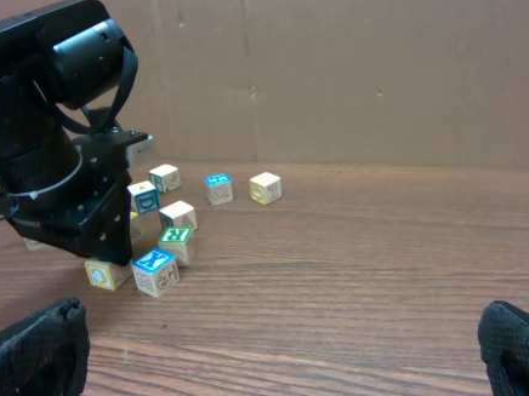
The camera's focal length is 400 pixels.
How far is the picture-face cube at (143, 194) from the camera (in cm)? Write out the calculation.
True size ≈ 4.0 cm
Opposite edges: (141, 182), (147, 211)
Size in the image = √((147 - 141)² + (211 - 182)²) = 30 px
Depth = focal length × true size / size in the image = 400 × 4.0 / 30 = 53.3 cm
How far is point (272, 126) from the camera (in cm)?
62.6
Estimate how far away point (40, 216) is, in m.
0.302
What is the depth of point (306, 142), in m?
0.627
